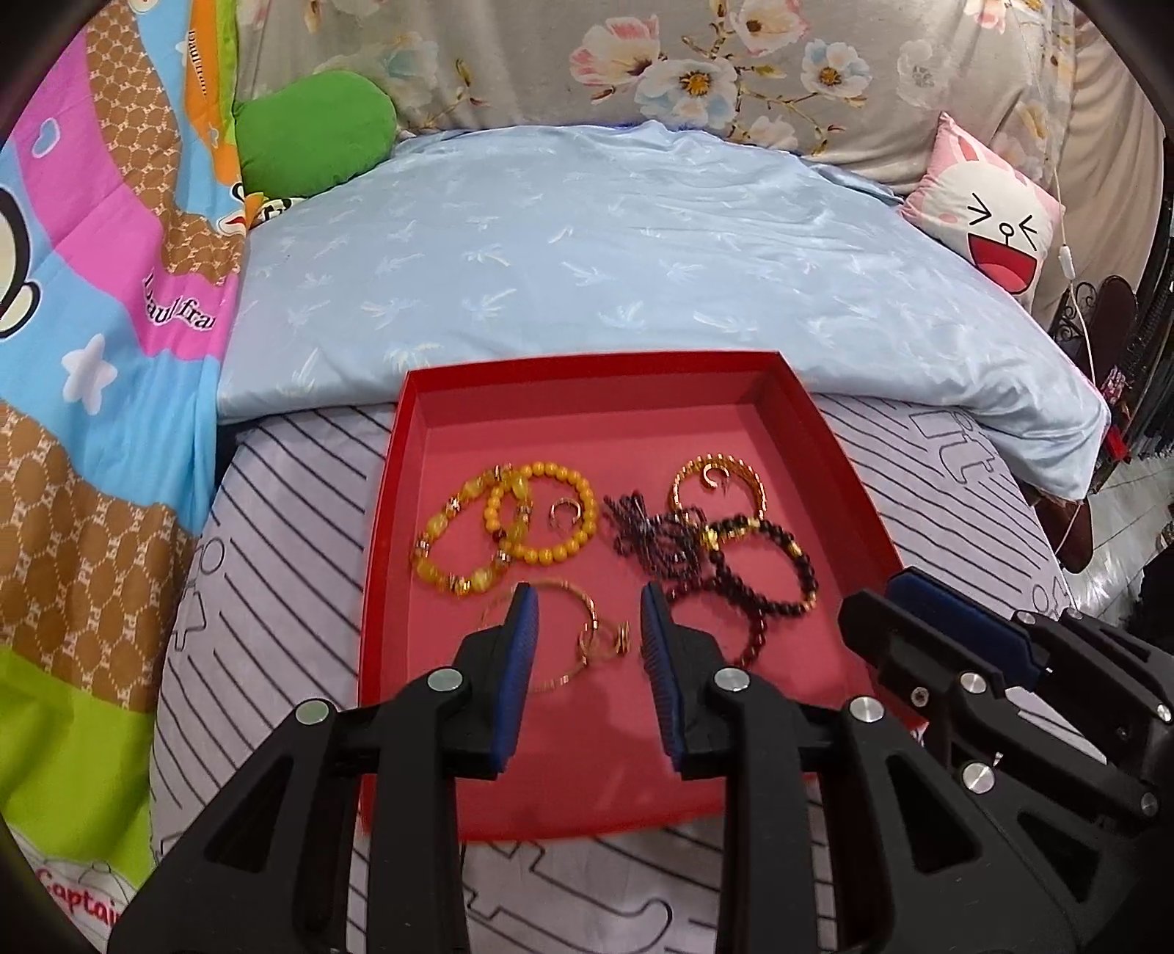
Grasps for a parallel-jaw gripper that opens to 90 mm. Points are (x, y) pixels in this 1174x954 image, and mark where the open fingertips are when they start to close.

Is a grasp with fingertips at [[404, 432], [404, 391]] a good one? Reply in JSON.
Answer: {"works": false, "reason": "too_narrow"}

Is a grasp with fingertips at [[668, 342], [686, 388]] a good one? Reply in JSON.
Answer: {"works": true}

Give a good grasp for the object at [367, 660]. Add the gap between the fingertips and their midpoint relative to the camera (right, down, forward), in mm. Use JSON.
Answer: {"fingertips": [[618, 347], [627, 386]], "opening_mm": 38, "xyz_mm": [22, -68, 268]}

